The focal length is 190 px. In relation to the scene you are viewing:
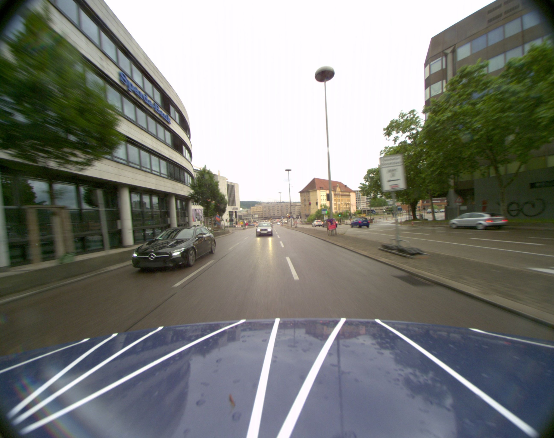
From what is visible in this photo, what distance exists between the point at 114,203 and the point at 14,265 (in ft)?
22.8

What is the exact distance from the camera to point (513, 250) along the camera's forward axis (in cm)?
778

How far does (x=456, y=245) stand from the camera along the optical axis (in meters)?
9.51

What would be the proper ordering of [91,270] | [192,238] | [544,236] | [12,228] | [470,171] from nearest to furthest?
[91,270] → [192,238] → [12,228] → [544,236] → [470,171]

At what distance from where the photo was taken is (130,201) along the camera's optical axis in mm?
16885

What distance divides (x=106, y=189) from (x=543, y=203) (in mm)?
41356

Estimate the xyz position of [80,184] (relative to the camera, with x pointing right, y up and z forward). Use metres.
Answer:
(-12.60, 2.32, 12.37)

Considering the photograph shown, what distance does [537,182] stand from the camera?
20.0 meters

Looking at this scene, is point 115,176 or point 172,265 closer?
point 172,265

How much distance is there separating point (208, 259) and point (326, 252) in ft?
18.0

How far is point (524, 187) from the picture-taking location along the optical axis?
21094 millimetres

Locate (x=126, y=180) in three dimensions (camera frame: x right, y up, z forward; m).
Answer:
(-11.49, 3.05, 14.76)

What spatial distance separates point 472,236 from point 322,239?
10041 millimetres

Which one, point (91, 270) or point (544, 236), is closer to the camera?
point (91, 270)

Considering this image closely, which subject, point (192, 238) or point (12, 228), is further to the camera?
point (12, 228)

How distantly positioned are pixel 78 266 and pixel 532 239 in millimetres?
20856

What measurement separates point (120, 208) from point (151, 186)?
3.58 metres

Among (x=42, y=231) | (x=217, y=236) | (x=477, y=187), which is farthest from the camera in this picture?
(x=477, y=187)

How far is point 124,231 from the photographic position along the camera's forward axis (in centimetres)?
1527

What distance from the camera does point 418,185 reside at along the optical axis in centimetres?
2739

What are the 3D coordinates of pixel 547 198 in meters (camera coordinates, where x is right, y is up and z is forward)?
(26.82, 2.28, 19.36)

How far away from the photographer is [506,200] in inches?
895

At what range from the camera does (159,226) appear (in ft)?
68.2
